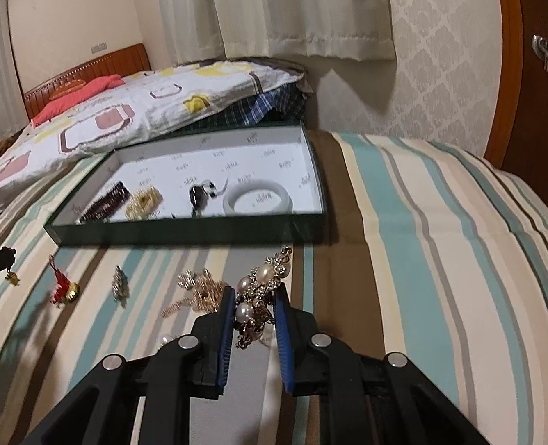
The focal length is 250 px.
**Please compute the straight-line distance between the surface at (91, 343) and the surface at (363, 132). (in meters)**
0.942

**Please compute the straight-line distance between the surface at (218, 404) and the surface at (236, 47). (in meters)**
1.253

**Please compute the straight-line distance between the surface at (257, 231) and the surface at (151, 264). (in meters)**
0.102

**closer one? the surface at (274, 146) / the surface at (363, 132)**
surface at (274, 146)

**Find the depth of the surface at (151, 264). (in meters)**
0.207

